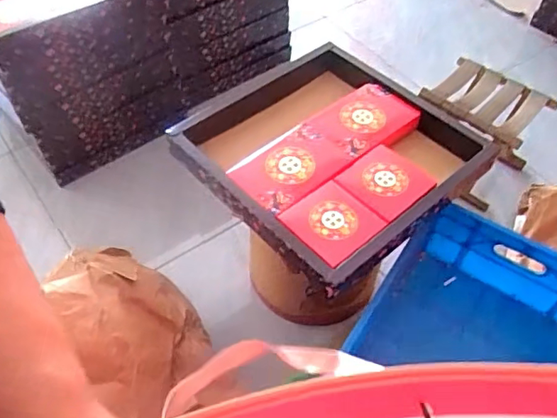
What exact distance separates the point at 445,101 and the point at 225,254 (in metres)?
0.713

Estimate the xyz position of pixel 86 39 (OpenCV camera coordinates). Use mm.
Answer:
(-453, -400, 1282)

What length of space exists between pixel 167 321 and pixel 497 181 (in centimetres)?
119.8

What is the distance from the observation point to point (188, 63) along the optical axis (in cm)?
164.5

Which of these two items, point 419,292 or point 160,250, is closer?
point 419,292

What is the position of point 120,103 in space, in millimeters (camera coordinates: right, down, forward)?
(-437, -292, 1500)

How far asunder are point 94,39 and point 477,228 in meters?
0.960

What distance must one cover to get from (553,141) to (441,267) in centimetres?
116.8

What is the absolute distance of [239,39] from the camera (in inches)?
69.28

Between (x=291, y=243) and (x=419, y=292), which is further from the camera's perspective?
(x=419, y=292)

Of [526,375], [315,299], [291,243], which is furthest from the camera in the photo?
[315,299]

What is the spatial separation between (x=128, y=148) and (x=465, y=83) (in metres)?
0.977

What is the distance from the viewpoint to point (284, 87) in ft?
3.919

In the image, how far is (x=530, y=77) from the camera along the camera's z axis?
2.070 meters

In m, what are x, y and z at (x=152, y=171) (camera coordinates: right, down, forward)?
(-0.360, -0.107, 1.546)

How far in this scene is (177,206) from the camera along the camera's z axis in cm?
150.6

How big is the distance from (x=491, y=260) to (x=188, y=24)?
41.62 inches

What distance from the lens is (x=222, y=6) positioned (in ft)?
5.332

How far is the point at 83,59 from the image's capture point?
1.318 metres

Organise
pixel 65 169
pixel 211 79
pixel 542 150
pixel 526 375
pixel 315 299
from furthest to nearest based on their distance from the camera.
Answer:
pixel 542 150
pixel 211 79
pixel 65 169
pixel 315 299
pixel 526 375

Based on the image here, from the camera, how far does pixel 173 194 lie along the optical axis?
151.8 centimetres

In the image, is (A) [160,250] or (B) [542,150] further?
(B) [542,150]

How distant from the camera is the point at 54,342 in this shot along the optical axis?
0.835 ft
